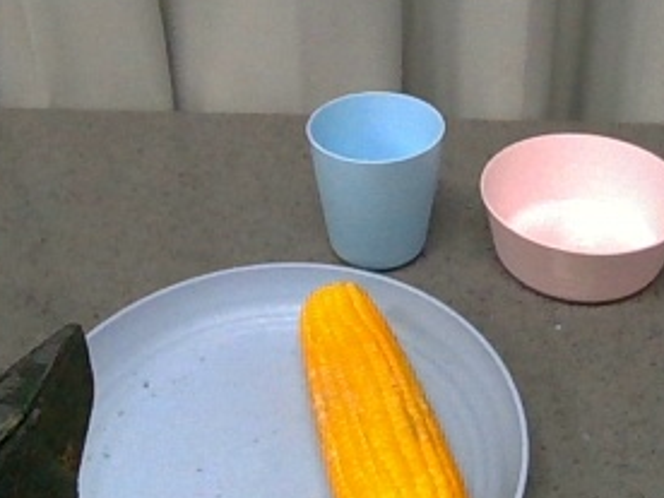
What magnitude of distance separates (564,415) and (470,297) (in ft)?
0.318

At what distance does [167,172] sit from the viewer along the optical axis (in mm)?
658

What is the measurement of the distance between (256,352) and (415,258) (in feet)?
0.390

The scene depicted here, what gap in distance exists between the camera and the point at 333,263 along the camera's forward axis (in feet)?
1.873

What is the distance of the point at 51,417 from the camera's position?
93 millimetres

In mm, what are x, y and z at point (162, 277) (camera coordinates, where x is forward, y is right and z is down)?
(569, -97, 15)

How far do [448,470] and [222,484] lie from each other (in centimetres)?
11.0

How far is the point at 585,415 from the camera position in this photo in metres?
0.467

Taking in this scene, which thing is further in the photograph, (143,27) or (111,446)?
(143,27)

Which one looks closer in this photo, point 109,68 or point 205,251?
point 205,251

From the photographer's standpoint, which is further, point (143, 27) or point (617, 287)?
point (143, 27)

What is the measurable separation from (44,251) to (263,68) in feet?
0.701

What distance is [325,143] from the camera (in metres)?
0.554

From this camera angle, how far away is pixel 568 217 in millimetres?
590

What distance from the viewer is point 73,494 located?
0.100 m

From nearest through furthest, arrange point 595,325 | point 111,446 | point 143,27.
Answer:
point 111,446
point 595,325
point 143,27

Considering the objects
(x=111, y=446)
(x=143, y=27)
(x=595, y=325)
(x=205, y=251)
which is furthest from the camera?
(x=143, y=27)

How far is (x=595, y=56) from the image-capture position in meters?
0.707

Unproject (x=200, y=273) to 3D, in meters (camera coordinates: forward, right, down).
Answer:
(0.571, -0.076, 0.013)

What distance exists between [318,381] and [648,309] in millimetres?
201

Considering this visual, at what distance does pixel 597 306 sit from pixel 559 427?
0.094 meters

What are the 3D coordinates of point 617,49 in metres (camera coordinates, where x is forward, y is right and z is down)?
(0.693, 0.213, -0.149)

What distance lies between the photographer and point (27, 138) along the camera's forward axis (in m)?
0.702
